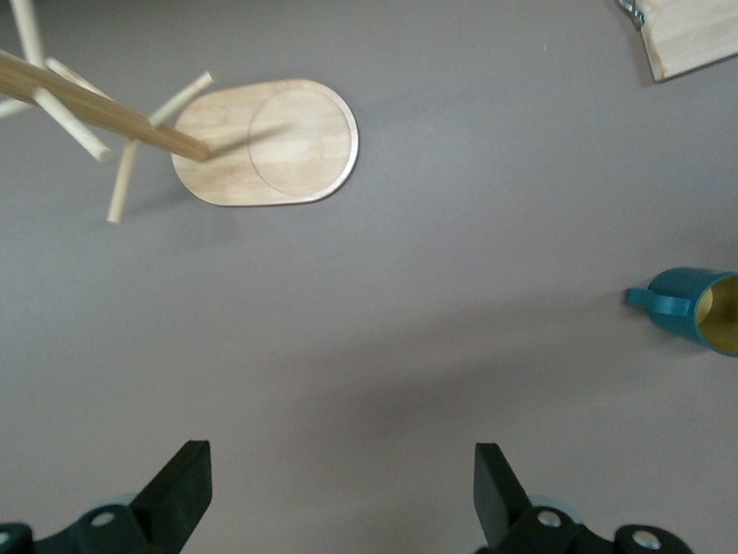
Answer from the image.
What left-right and up-down translation of the end effector aligns it with the rack at (265,141), leaving depth alone? (Unit: cm) Roughly is fine.
Answer: Left by 11 cm and up by 19 cm
Lateral offset, tool tip to the cup at (691,309)? (Unit: cm) Roughly is fine.
Answer: Right by 31 cm
If the end effector travels 56 cm straight along where it's pointed, does it stop short of the cup at (691,309)? True or false?
Answer: False
The rack at (265,141) — how far ahead of the fingertips along the approach axis? (Unit: cm) Roughly is fine.
Answer: 36 cm
